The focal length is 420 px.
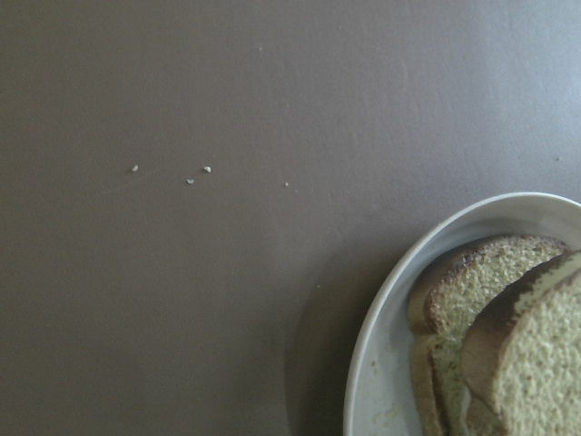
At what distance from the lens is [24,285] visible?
0.503ft

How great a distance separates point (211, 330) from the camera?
0.174 m

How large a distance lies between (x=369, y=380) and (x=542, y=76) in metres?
0.201

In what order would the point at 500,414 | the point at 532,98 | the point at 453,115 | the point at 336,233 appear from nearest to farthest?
the point at 500,414, the point at 336,233, the point at 453,115, the point at 532,98

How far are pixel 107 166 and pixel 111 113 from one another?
2.1 cm

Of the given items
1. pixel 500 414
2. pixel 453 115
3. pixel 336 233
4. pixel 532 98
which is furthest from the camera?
pixel 532 98

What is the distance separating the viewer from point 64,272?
0.518ft

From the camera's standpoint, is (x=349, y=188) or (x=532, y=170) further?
(x=532, y=170)

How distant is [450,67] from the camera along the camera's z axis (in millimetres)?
224

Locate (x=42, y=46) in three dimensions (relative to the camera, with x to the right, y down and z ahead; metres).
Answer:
(-0.095, -0.066, 0.160)

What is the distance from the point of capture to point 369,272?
199 mm

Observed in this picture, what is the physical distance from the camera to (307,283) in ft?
0.620

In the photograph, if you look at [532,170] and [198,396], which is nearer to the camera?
[198,396]

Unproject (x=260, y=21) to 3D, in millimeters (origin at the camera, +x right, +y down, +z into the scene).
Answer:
(-14, -90, 190)

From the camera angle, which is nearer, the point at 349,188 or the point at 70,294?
the point at 70,294

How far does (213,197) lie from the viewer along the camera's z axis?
7.00 inches

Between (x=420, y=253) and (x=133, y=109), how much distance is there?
5.33 inches

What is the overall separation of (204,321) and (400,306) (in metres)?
0.089

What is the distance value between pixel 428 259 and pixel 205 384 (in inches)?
4.38

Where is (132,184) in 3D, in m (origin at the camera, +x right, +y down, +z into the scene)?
(-0.063, -0.014, 0.168)

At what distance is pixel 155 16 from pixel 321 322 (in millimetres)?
148

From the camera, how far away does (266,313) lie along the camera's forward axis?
18.2 cm

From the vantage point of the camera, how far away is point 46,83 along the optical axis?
160 mm
